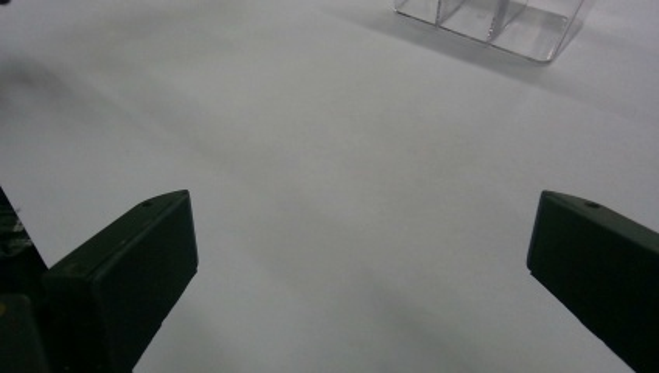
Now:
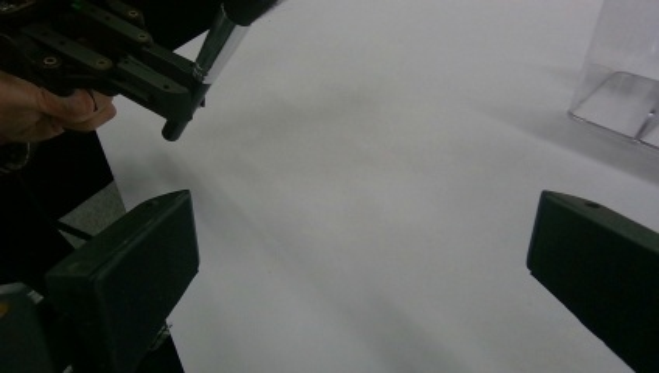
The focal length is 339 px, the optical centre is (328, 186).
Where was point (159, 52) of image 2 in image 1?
out of view
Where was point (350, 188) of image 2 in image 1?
[209, 79]
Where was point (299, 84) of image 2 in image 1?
out of view
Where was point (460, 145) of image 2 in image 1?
[309, 38]
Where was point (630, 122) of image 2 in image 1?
[431, 9]
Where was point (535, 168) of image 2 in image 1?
[365, 51]
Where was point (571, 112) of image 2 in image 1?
[396, 9]
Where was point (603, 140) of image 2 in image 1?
[417, 28]
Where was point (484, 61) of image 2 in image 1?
out of view
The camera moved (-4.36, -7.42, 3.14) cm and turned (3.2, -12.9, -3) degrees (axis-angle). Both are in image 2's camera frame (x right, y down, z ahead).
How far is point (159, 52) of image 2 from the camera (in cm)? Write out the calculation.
Same point in image 1: out of view, so can't triangulate
Depth ≈ 19.4 cm
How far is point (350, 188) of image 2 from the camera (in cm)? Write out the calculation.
Same point in image 1: (209, 79)
Lens distortion: small
Without the rotation = (209, 79) rotated by (-3.2, 12.9, 3) degrees = (296, 100)
Shift in y = 100 - 188 = -88 px
Pixels from centre = 100 - 186 = -86 px
Depth = (focal length · move down - pixels from centre · move ahead) / shift = (339 · (-7.42) - (-86) · 3.14) / (-88) = (-2515.38 - (-270.04)) / (-88) = -2245.34 / (-88) = 25.5 cm
